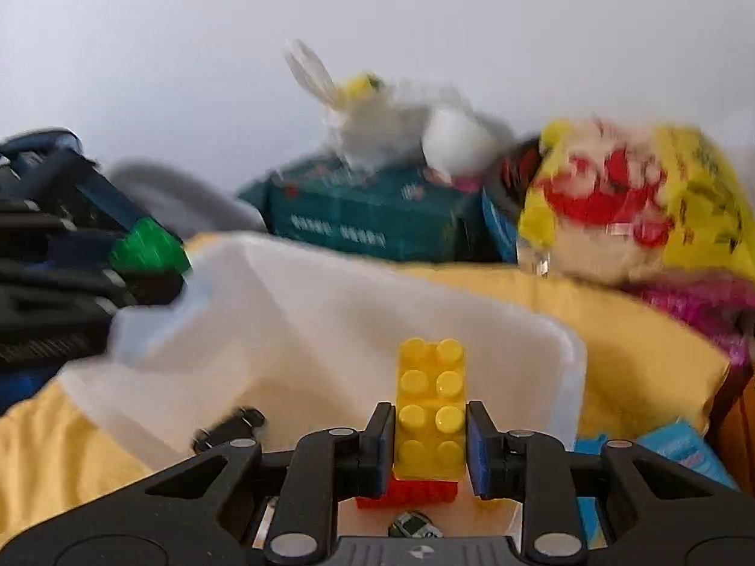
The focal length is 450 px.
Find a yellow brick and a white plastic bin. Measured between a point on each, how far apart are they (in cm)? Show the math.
Yellow brick: pixel (429, 432), depth ≈ 13.3 cm
White plastic bin: pixel (291, 331), depth ≈ 34.7 cm
Offset in the image plane ≈ 11.2 cm
Depth offset = 34.7 − 13.3 = 21.4 cm
Distance = √(offset in the image plane² + depth offset²) = √(11.2² + 21.4²) = 24.2 cm
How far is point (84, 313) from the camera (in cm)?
11.5
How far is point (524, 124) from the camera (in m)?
0.572
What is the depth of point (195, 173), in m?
0.840
